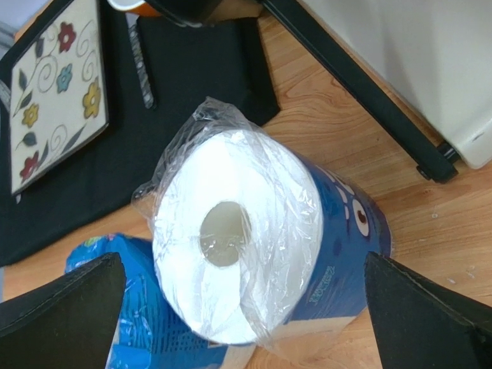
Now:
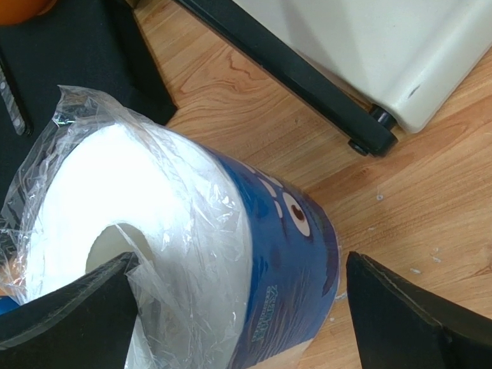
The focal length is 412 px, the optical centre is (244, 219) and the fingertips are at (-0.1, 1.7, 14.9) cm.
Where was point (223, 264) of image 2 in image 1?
[299, 244]
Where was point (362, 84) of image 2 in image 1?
[436, 122]
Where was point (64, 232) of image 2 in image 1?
[189, 199]
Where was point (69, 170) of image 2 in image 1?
[199, 157]
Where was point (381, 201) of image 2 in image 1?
[435, 219]
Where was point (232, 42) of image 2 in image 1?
[332, 74]
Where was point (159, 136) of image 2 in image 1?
[269, 146]
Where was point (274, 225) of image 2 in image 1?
[341, 223]
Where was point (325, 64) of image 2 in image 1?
[409, 98]
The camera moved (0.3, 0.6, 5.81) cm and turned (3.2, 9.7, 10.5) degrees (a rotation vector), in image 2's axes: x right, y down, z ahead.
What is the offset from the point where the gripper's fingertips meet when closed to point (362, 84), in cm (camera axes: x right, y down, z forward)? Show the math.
Match in image 1: (436, 122)
Lens distortion: small
With the camera's turn undone = (436, 122) rotated by (-3.2, -9.7, -10.5) degrees = (338, 126)
Shift in y = 126 − 84 = 42 px
Pixels from centre = 126 − 219 = -93 px
Depth = (focal length × move down − pixels from centre × move ahead) ÷ shift = (412 × 0.6 − (-93) × 5.81) ÷ 42 = (247.2 − (-540.33)) ÷ 42 = 787.53 ÷ 42 = 18.8 cm
Right of the camera = (x − centre x) × depth ÷ focal length = (362 − 244) × 18.8 ÷ 412 = 5.4 cm
Down from the camera = (y − centre y) × depth ÷ focal length = (84 − 219) × 18.8 ÷ 412 = -6.2 cm
From the fingertips = (right, down, depth) − fingertips = (5.4, -6.2, 18.8) − (-0.1, 1.7, 14.9) = (5.5, -7.9, 3.9) cm
Between the fingers? no
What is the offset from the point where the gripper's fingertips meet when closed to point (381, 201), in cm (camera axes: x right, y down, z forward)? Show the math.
Match in image 1: (435, 219)
Lens distortion: small
With the camera's turn undone = (435, 219) rotated by (-3.2, -9.7, -10.5) degrees = (355, 215)
Shift in x = 355 − 381 = -26 px
Pixels from centre = 355 − 244 = 111 px
Depth = (focal length × move right − pixels from centre × move ahead) ÷ shift = (412 × 0.3 − 111 × 5.81) ÷ (-26) = (123.6 − 644.91) ÷ (-26) = -521.31 ÷ (-26) = 20.1 cm
Right of the camera = (x − centre x) × depth ÷ focal length = (381 − 244) × 20.1 ÷ 412 = 6.7 cm
Down from the camera = (y − centre y) × depth ÷ focal length = (201 − 219) × 20.1 ÷ 412 = -0.9 cm
From the fingertips = (right, down, depth) − fingertips = (6.7, -0.9, 20.1) − (-0.1, 1.7, 14.9) = (6.8, -2.6, 5.2) cm
Between the fingers? no
